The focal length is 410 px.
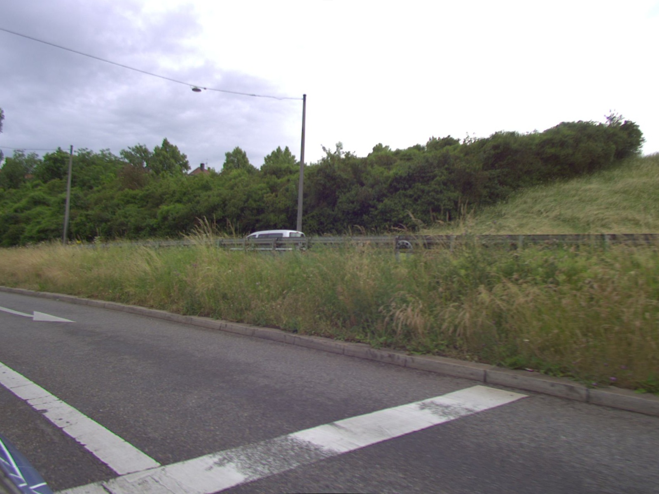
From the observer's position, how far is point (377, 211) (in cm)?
2787

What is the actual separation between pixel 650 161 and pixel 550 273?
96.0 feet

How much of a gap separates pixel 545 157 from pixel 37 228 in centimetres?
5539

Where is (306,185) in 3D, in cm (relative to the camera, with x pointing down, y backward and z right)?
(-518, -3527, -200)

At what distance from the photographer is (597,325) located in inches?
192

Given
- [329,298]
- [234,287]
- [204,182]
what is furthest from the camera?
[204,182]

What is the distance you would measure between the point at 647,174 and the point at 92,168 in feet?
253

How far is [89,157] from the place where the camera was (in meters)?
71.4

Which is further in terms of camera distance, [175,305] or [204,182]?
[204,182]

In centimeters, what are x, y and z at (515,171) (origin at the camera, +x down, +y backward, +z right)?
(-511, -2867, 1298)

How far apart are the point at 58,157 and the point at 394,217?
75.9 meters

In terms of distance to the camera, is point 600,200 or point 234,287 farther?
point 600,200

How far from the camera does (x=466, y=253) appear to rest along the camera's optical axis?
278 inches

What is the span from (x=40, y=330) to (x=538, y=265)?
915 centimetres

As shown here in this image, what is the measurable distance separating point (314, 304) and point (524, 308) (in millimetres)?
3455

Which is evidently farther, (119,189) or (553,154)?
(119,189)

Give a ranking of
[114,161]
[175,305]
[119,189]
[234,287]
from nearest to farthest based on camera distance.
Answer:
[234,287] < [175,305] < [119,189] < [114,161]

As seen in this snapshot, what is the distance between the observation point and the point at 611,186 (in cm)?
2471

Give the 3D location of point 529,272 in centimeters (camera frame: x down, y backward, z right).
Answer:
(39, -650, 316)

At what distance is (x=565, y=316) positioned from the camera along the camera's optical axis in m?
4.71

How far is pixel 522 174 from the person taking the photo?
94.5 ft

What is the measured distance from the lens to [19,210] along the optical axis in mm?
54051

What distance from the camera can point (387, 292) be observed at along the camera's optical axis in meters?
6.31
